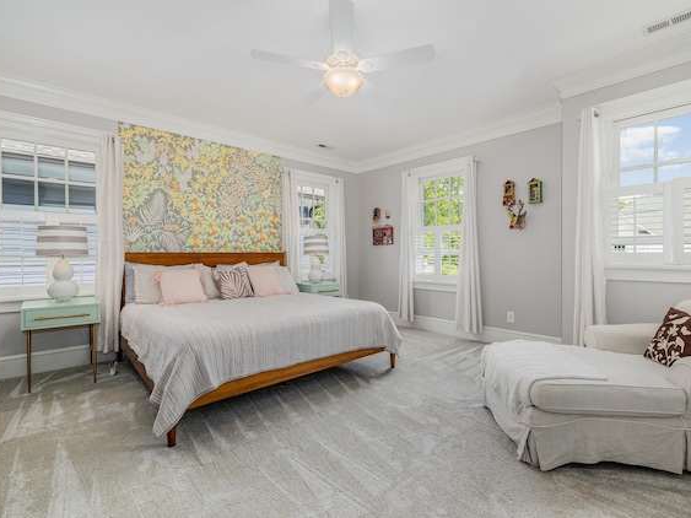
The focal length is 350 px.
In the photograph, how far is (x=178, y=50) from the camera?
2.77 metres

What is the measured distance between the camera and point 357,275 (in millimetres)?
6148

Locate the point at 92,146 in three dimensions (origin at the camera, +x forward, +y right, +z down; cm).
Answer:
(371, -260, -116)

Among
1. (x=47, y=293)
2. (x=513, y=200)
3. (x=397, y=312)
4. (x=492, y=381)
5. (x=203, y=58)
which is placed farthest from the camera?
(x=397, y=312)

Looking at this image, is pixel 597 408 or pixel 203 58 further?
pixel 203 58

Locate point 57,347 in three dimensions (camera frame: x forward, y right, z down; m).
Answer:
(3.47, -2.76, 0.86)

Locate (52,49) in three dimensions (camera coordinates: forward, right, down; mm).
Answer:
(2784, -2254, -1613)

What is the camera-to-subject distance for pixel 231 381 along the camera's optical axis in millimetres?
2318

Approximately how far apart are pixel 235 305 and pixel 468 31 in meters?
2.92

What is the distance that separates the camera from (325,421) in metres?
2.36

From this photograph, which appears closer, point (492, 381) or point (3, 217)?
point (492, 381)

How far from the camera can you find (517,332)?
13.5ft

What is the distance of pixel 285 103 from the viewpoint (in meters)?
3.67

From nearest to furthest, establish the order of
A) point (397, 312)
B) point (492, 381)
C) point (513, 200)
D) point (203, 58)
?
point (492, 381), point (203, 58), point (513, 200), point (397, 312)

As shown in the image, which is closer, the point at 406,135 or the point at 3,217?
the point at 3,217

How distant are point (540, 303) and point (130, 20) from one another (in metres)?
4.50

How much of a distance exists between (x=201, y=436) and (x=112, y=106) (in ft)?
11.3

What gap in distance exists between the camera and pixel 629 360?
2140mm

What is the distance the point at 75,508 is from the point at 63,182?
10.3ft

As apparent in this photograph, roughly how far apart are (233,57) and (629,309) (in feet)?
12.7

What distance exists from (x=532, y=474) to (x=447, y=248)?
11.1ft

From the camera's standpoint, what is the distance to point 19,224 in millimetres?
3347

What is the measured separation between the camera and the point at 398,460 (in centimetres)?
189
